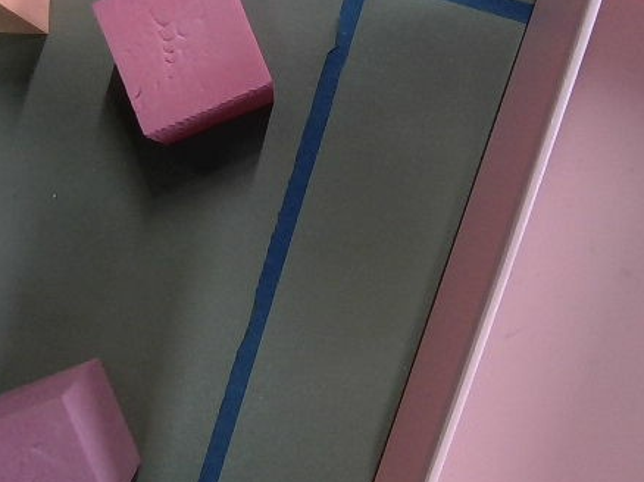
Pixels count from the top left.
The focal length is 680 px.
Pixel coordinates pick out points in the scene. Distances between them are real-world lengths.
Straight-line distance, the spot at 18,46 to the spot at 222,450: 235 millimeters.
Measured from the camera, the spot at 308,219 is 349 millimeters away.
Measured from the camera, the spot at 222,450 is 359 millimeters away.
The camera sees the spot at 18,46 at a depth of 334 millimeters.
Looking at the spot at 330,231 and the spot at 99,478, the one further back is the spot at 330,231.
